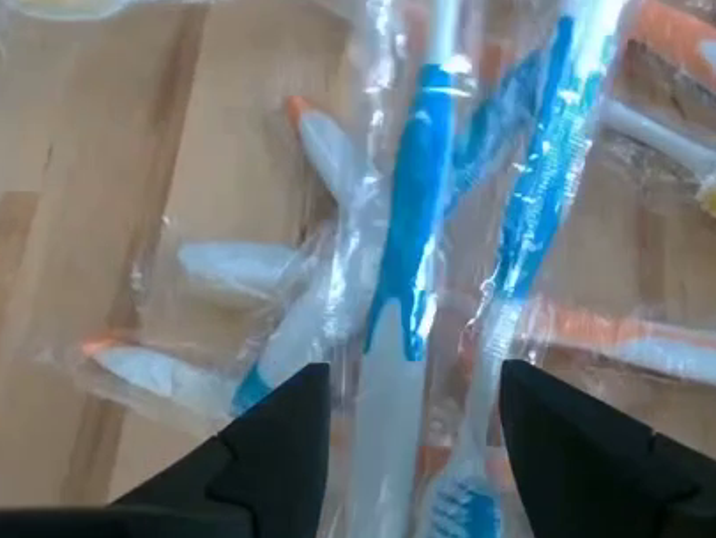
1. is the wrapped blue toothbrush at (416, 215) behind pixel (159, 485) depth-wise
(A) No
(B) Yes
(B)
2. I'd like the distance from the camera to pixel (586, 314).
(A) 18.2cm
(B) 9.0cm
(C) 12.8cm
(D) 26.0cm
(C)
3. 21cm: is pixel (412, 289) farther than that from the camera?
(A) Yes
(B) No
(B)
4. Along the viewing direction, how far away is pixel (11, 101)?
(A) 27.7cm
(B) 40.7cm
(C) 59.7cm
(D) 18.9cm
(D)
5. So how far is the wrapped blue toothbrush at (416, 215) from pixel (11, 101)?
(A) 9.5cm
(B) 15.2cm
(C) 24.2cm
(B)
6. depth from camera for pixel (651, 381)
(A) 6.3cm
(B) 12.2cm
(B)
